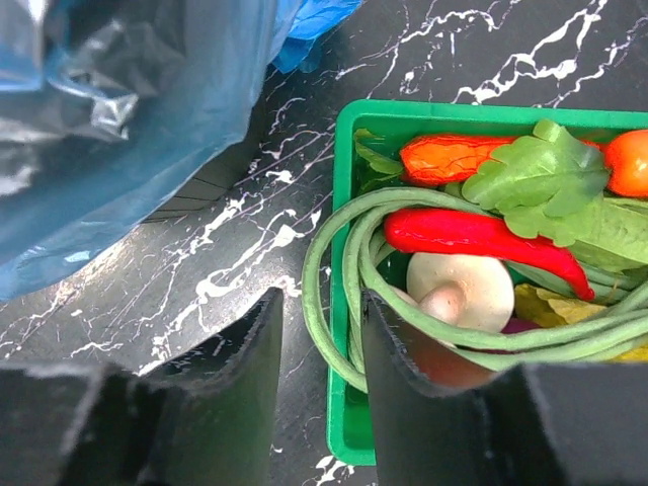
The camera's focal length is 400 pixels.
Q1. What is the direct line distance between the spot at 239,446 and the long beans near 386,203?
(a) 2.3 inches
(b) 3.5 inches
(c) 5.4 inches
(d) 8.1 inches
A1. d

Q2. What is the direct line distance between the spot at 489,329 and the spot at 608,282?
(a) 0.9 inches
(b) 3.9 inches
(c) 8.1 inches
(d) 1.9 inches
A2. b

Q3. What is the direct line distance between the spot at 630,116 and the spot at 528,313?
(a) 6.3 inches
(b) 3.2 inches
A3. a

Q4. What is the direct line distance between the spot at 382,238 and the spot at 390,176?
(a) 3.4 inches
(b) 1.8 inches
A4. b

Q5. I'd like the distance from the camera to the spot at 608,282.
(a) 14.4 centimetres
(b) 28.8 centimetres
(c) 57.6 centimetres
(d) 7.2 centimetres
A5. b

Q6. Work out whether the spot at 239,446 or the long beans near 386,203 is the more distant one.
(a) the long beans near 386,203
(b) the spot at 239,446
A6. a

